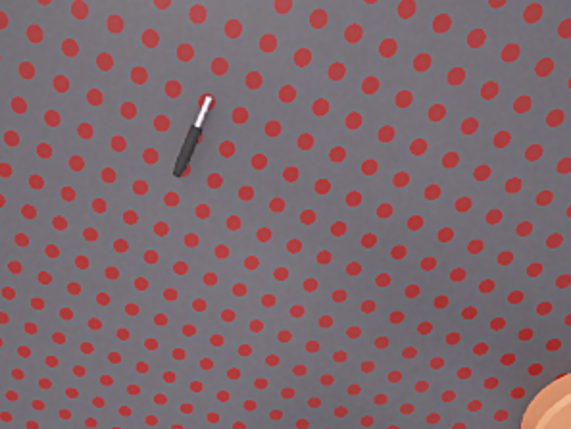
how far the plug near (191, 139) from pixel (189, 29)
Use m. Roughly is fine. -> That's roughly 0.06 metres.
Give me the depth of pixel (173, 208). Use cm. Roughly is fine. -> Roughly 37 centimetres from the viewpoint.
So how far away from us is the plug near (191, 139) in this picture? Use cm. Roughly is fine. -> Depth: 35 centimetres.
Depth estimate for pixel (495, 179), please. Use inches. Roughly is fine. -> 15 inches or so.
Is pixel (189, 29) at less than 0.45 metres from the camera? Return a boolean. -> true
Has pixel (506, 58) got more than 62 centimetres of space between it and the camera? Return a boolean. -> false
